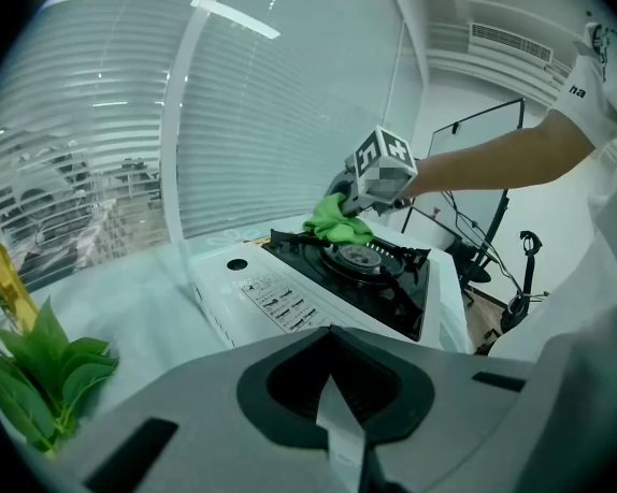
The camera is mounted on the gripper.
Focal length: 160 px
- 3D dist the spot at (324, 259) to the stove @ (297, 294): 8.0 centimeters.
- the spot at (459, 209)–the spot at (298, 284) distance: 123.6 centimeters.
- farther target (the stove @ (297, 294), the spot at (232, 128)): The spot at (232, 128).
